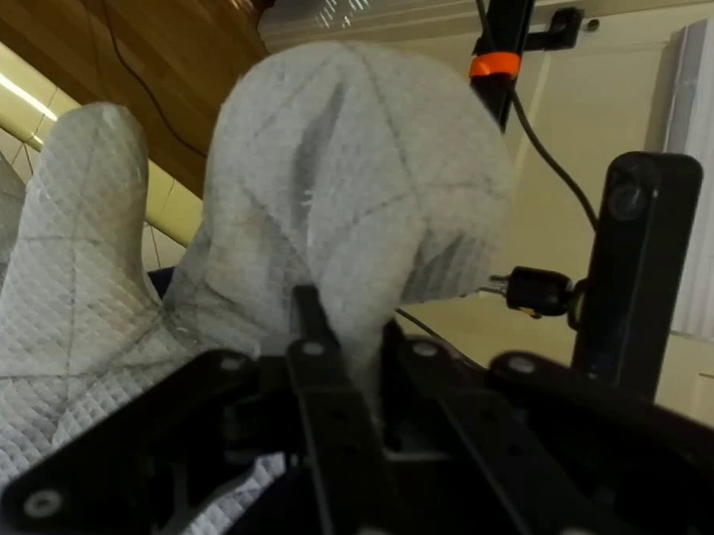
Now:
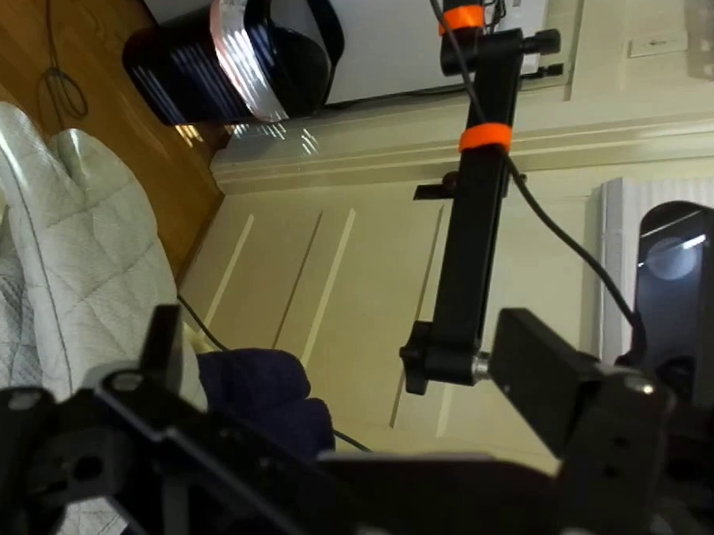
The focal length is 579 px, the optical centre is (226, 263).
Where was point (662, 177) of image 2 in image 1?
out of view
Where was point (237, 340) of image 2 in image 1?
hidden
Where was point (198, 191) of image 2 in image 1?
[245, 54]
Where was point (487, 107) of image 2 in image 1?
[498, 35]
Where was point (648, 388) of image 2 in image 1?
on the gripper
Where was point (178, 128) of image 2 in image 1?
out of view
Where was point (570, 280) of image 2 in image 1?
[631, 139]
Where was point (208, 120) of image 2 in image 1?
out of view
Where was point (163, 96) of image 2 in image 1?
out of view
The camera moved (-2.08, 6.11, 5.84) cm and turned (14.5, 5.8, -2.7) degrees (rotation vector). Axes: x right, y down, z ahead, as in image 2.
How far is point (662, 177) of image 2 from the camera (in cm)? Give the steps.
In image 1: out of view, so can't triangulate
Depth by eye: about 127.2 cm
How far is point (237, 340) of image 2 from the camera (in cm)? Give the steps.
In image 1: hidden, so can't triangulate
Depth by eye: about 164.1 cm
